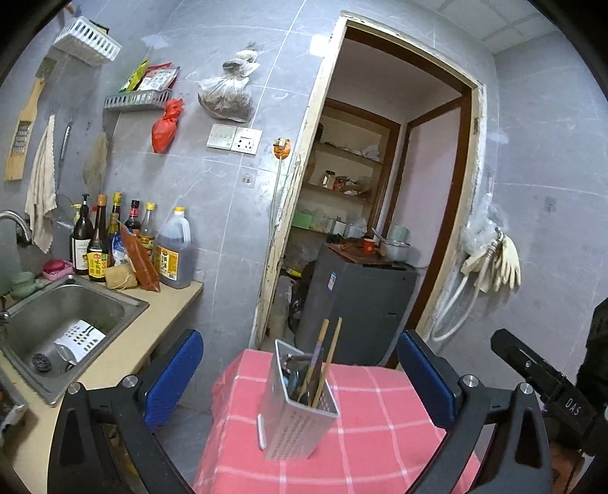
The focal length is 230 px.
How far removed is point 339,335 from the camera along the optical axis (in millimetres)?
1289

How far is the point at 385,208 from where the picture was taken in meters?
1.908

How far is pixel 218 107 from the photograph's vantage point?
55.2 cm

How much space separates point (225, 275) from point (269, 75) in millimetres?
717

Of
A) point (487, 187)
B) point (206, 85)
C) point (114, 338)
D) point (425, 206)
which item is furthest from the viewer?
point (425, 206)

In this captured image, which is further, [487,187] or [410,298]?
[410,298]

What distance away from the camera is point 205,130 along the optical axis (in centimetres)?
63.7

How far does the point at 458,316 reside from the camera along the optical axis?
32.67 inches

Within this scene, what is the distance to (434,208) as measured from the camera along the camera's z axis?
124.1cm

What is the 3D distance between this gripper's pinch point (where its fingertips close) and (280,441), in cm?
23.2

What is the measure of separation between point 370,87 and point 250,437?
2.395 metres

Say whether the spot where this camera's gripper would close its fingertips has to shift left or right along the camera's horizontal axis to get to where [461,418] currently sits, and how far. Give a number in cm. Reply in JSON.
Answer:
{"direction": "right", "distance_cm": 5.0}

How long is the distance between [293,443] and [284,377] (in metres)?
0.101

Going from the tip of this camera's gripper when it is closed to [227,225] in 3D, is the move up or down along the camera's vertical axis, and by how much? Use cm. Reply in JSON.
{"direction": "up", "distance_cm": 16.3}

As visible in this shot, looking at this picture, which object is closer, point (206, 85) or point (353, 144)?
point (206, 85)

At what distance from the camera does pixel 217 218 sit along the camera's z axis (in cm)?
72.5

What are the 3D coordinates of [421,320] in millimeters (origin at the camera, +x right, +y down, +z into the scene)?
(545, 253, 934)

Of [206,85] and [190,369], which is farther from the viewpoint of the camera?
[206,85]

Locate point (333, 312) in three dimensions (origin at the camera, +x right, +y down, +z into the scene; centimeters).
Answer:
(17.6, 25.7, 123.6)

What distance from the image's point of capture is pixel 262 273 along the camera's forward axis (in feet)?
2.588

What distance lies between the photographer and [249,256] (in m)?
0.769

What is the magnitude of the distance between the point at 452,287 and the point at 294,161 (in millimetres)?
805

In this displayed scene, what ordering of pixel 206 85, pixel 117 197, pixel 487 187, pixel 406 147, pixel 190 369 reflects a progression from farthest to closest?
pixel 406 147
pixel 487 187
pixel 117 197
pixel 206 85
pixel 190 369

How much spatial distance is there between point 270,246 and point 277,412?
0.589m

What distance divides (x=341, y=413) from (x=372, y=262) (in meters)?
0.941

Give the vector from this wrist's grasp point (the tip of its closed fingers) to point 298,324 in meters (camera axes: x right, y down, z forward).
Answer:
(-0.018, 0.465, 1.793)

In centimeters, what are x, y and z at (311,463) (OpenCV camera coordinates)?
(1.6, 31.2, 26.9)
